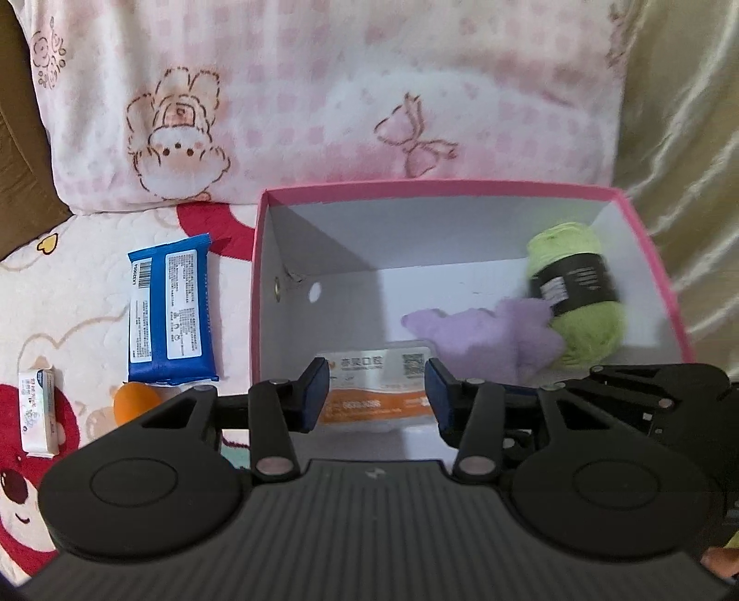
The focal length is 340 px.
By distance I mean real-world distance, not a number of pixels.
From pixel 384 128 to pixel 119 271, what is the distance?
0.28 metres

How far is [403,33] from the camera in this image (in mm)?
215

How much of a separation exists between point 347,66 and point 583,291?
0.819 feet

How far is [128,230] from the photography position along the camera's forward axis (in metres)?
0.28

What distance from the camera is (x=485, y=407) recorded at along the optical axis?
0.272 ft

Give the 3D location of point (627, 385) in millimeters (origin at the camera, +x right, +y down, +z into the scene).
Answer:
(133, 53, 138)

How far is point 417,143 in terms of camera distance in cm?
26.4

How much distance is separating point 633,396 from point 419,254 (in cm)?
19.6

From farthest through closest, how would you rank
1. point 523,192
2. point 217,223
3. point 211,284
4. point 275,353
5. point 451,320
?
point 217,223 > point 211,284 > point 451,320 > point 523,192 > point 275,353

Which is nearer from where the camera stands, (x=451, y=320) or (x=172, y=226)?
(x=451, y=320)

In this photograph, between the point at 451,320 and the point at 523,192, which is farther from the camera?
the point at 451,320

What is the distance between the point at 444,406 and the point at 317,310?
183mm

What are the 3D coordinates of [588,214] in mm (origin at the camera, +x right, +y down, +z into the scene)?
(184, -60, 249)

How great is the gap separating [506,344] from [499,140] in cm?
16.9

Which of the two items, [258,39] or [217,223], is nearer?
[258,39]

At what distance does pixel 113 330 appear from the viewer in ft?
0.79

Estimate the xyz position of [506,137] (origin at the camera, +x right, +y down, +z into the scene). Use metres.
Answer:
(0.115, -0.127, 0.262)

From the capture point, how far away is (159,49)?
0.627 ft

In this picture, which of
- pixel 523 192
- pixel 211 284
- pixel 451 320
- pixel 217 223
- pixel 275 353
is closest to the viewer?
pixel 275 353

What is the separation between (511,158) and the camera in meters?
0.27

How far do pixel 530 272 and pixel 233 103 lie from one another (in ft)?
0.93

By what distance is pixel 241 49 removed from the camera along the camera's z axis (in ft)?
0.69

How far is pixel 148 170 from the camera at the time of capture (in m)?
0.26
